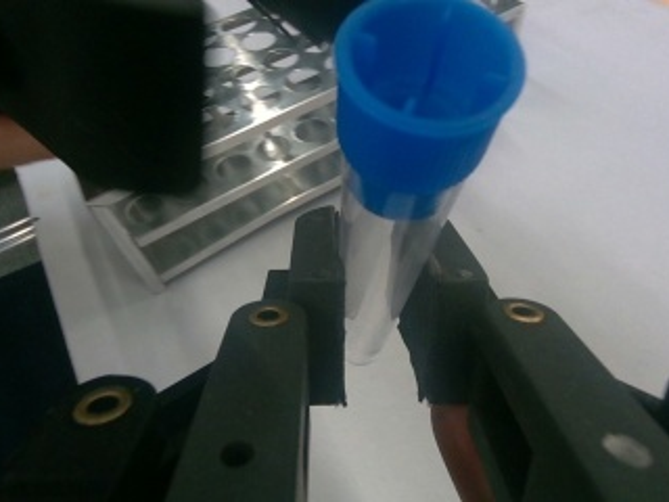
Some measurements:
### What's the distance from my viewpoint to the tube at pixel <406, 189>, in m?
Roughly 0.056 meters.

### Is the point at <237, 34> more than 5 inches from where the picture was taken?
Yes

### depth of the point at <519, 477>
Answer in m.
Approximately 0.065 meters.

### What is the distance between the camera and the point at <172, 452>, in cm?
Depth: 6.2 centimeters.

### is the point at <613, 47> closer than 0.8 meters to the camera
Yes

